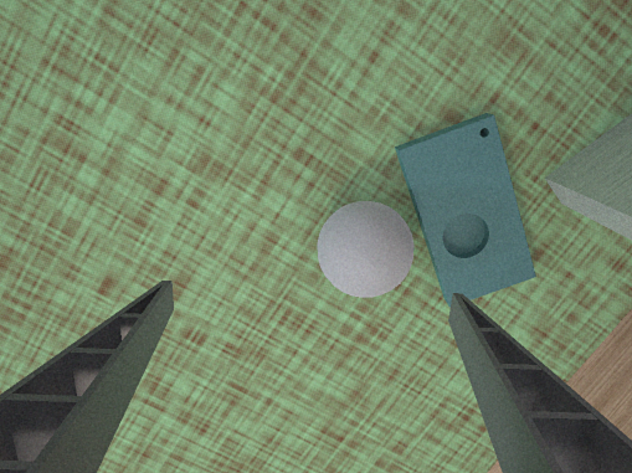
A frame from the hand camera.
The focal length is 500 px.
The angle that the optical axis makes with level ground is 72 degrees.
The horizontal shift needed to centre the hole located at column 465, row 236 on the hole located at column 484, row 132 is 7.5 centimetres.
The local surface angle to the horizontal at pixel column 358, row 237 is 36 degrees.
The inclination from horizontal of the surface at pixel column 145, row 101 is 0 degrees.
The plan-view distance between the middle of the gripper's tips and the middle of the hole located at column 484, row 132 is 12.4 centimetres.
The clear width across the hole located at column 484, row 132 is 0.7 centimetres.
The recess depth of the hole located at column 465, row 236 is 0.9 centimetres.
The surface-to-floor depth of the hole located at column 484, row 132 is 1.1 centimetres.
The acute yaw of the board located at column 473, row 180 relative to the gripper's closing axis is 67 degrees.
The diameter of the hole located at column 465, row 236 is 3.4 centimetres.
